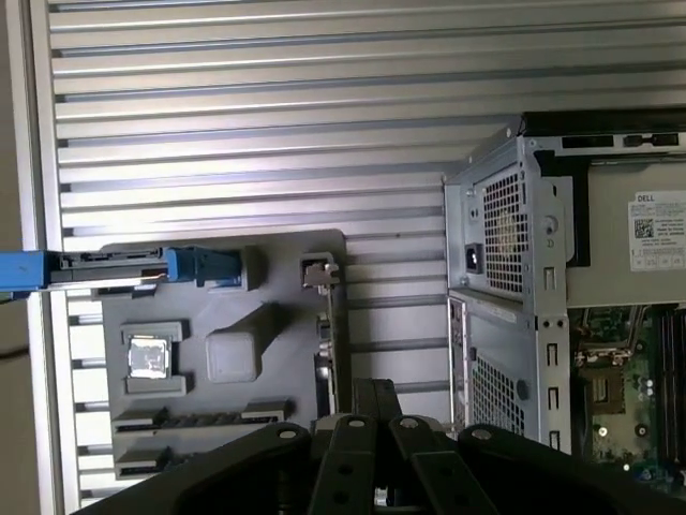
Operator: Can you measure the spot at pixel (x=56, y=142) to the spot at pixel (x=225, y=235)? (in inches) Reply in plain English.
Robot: They're about 6.9 inches apart.
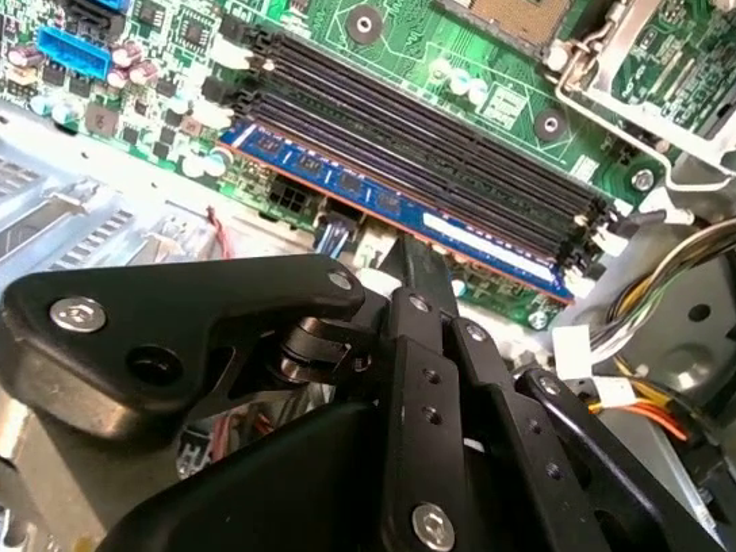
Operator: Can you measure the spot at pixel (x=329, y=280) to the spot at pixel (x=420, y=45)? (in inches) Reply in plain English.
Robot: They're about 4.4 inches apart.
